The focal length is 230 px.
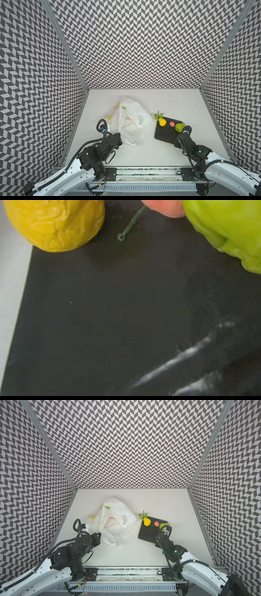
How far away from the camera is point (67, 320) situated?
6.87 inches

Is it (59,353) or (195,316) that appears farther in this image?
(59,353)

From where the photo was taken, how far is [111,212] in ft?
0.551

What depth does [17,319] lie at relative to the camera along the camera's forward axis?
219mm

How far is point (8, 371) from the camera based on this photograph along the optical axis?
197mm

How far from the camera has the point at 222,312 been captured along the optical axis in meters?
0.115

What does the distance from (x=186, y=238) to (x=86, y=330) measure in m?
0.084

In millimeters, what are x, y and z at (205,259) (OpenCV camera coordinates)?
(42, -20, 123)

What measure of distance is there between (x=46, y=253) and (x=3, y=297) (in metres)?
0.060

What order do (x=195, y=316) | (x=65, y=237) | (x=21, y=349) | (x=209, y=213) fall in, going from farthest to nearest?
(x=21, y=349)
(x=65, y=237)
(x=195, y=316)
(x=209, y=213)

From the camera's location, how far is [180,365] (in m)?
0.126

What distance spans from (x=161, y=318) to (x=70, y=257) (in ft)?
0.275

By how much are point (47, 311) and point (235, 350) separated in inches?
5.15

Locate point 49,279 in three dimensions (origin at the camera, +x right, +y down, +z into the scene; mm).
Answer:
(-54, -14, 190)

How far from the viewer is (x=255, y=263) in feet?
0.276

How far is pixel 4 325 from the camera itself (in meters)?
0.225

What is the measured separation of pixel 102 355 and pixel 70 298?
1.74 inches

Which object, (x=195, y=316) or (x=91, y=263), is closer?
(x=195, y=316)

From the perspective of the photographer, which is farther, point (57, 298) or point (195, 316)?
point (57, 298)

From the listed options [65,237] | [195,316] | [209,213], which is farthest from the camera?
[65,237]

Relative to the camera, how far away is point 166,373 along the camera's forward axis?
131 millimetres

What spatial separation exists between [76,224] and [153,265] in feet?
0.176

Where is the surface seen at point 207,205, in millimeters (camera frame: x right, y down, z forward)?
(27, -31, 76)
